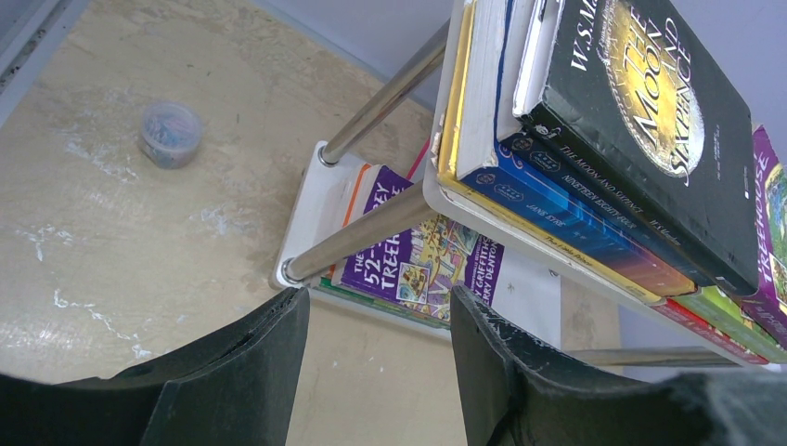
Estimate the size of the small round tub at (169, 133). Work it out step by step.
Actual size ≈ 7.5 cm
Edges: (166, 168), (175, 102)
Apparent size = √((175 - 166)² + (168 - 102)²) = 67 px
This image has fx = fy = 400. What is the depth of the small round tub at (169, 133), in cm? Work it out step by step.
Distance = focal length · actual size / apparent size = 400 · 7.5 / 67 = 44.8 cm
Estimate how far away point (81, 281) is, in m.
0.39
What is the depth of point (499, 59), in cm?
21.1
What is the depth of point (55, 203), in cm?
39.9
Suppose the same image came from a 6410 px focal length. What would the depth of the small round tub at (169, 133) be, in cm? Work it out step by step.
Distance = focal length · actual size / apparent size = 6410 · 7.5 / 67 = 717.5 cm
